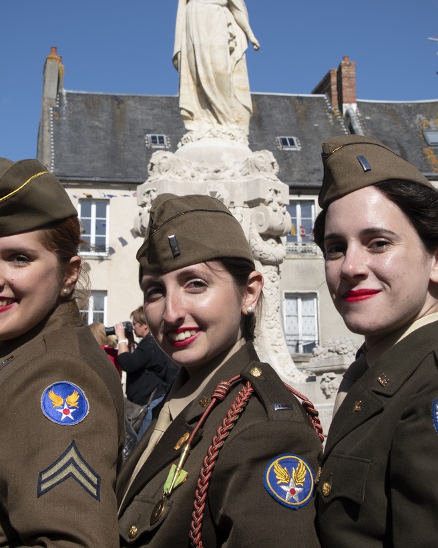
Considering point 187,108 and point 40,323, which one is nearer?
point 40,323

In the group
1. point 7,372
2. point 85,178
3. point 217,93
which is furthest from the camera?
point 85,178

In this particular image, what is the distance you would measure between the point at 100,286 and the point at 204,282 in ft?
75.2

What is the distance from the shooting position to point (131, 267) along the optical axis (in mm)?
24938

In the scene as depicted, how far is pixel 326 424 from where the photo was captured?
663 centimetres

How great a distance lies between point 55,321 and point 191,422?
526 mm

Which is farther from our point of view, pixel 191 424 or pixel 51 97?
pixel 51 97

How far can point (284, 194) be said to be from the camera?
730 cm

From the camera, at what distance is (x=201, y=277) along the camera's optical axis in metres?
2.20

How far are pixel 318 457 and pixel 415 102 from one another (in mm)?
30191

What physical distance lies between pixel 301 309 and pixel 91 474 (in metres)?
24.4

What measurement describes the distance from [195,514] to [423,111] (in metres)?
30.0

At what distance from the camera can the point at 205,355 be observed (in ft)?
7.07

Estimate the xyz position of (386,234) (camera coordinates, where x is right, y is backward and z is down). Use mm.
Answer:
(435, -1958, -101)

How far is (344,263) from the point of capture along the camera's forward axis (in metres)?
1.97

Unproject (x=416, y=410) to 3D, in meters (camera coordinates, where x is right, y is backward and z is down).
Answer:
(0.44, -1.68, 0.31)

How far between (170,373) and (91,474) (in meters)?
4.66

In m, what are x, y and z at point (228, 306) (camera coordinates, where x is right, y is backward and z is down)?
(0.03, -2.20, 0.10)

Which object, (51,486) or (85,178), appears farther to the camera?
(85,178)

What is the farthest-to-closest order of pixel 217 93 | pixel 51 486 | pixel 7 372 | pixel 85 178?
pixel 85 178, pixel 217 93, pixel 7 372, pixel 51 486

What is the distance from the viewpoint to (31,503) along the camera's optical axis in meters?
1.65

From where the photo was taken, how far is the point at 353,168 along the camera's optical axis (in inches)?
79.8

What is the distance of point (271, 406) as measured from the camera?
1.87 m
